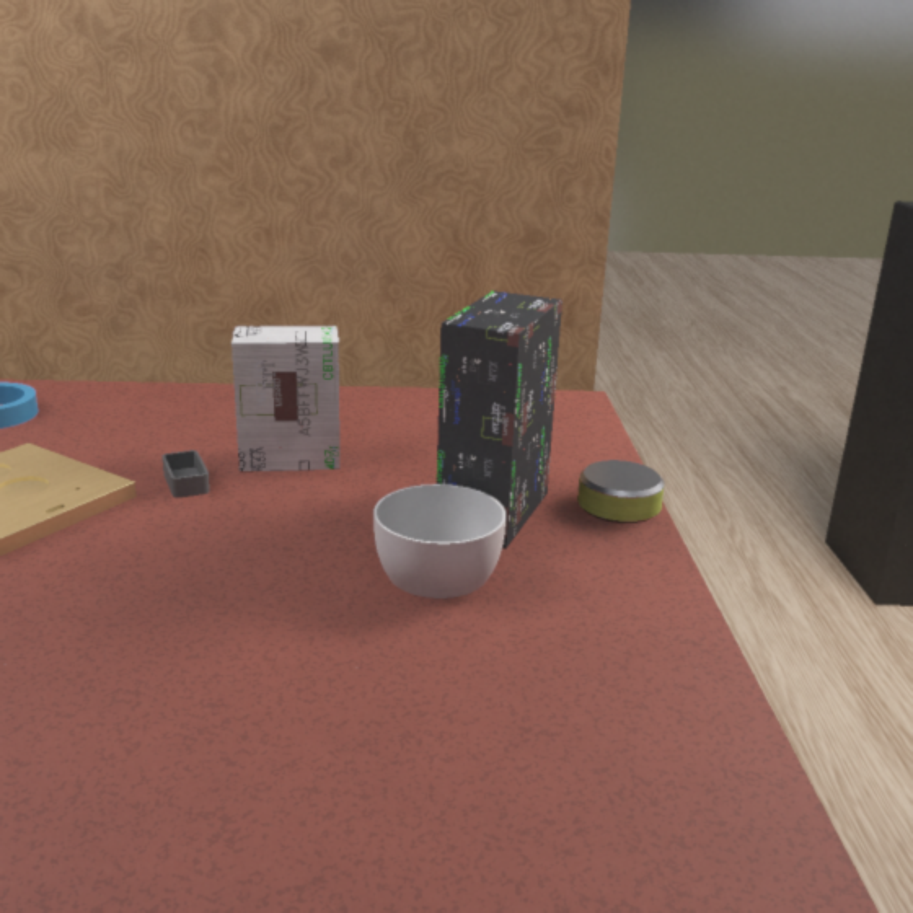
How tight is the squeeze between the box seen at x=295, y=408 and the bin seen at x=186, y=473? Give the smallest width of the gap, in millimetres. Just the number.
39

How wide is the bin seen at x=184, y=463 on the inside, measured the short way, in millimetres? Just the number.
31

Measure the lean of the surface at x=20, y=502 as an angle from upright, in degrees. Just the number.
85

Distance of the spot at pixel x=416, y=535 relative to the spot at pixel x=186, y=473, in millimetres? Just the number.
286

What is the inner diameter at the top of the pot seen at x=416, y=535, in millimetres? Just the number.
109

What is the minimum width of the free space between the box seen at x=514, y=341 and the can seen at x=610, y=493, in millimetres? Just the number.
32

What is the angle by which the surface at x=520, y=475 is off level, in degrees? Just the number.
90

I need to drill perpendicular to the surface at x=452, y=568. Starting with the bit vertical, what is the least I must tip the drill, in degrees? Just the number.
83

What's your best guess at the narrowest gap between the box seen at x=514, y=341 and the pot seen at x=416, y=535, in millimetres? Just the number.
7

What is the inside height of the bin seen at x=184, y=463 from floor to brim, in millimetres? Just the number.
19

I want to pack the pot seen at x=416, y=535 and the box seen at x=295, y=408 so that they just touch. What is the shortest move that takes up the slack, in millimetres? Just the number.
184

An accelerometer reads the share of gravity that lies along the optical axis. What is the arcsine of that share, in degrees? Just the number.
23

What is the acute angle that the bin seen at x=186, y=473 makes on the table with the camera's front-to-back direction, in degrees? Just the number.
25

